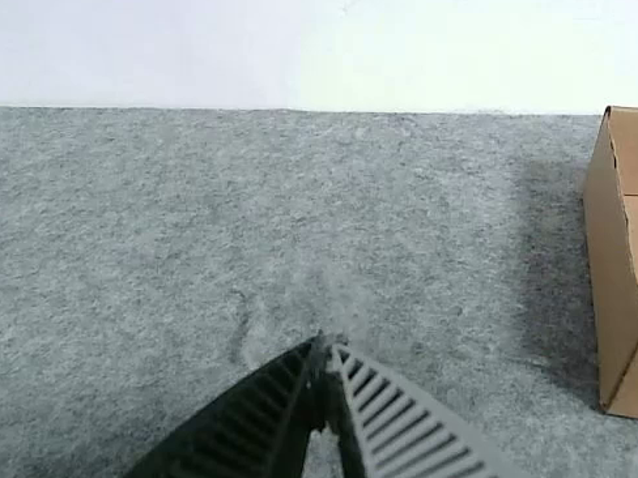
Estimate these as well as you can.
How far is the surface at x=564, y=199 from me, looking through this camera? Give it in centimeters. Roughly is fine.
=> 32cm
Depth estimate for the surface at x=581, y=400, please. Give it in centimeters. Roughly is fine.
=> 22cm
Who's closer to the camera, the surface at x=548, y=38 or the surface at x=354, y=312?
=> the surface at x=354, y=312
Estimate depth: the surface at x=222, y=31. Give it in centimeters. Roughly is fine.
=> 40cm
Find the distance between the surface at x=375, y=464 and the camera. Give it in centimeters. Roughly is fine.
=> 9cm
How far does the camera sit from the surface at x=429, y=63? Give it in centimeters. Roughly is fine.
=> 39cm
